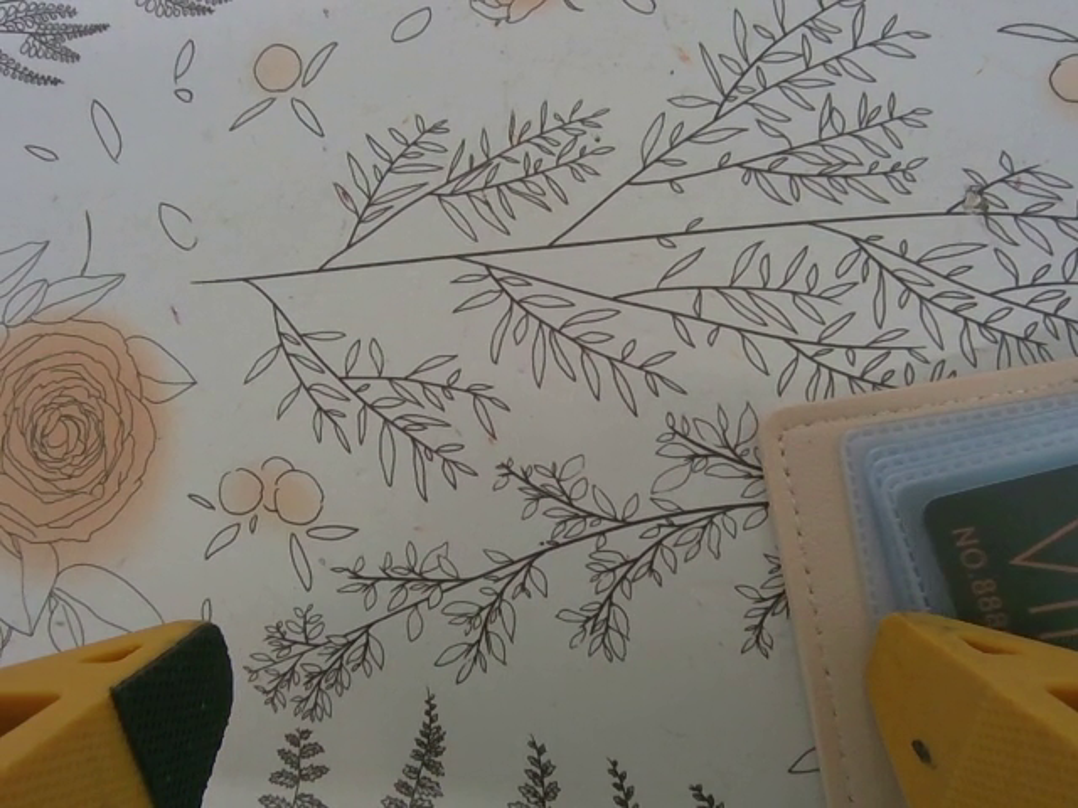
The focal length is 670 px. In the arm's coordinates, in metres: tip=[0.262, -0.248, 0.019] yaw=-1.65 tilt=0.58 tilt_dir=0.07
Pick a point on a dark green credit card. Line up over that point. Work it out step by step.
Dark green credit card: pixel (1011, 564)
Spot straight below the gripper: (553, 633)
Gap right in the picture ≈ 0.066 m
Gap up in the picture ≈ 0.011 m
Picture right, in the arm's axes = (cos(yaw), sin(yaw)) = (cos(-1.65), sin(-1.65)) = (-0.079, -0.997)
Picture up, in the arm's axes = (-sin(yaw), cos(yaw)) = (0.997, -0.079)
Move = gap right × picture right + gap up × picture up = 0.066 × (-0.079, -0.997) + 0.011 × (0.997, -0.079) = (0.006, -0.067) m
Target = tip + move = (0.262, -0.248) + (0.006, -0.067) = (0.268, -0.315) m
Distance to move = √(0.006² + (-0.067)²) = 0.067 m
Lined up already (within 0.02 m)? 0.067 ≥ 0.02, so no
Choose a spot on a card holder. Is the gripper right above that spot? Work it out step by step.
Card holder: pixel (809, 539)
Spot straight below the gripper: (553, 633)
Gap right in the picture ≈ 0.040 m
Gap up in the picture ≈ 0.015 m
Picture right, in the arm's axes = (cos(yaw), sin(yaw)) = (cos(-1.65), sin(-1.65)) = (-0.079, -0.997)
Picture up, in the arm's axes = (-sin(yaw), cos(yaw)) = (0.997, -0.079)
Move = gap right × picture right + gap up × picture up = 0.040 × (-0.079, -0.997) + 0.015 × (0.997, -0.079) = (0.012, -0.041) m
Target = tip + move = (0.262, -0.248) + (0.012, -0.041) = (0.274, -0.289) m
Distance to move = √(0.012² + (-0.041)²) = 0.043 m
Lined up (within 0.02 m)? 0.043 ≥ 0.02, so no
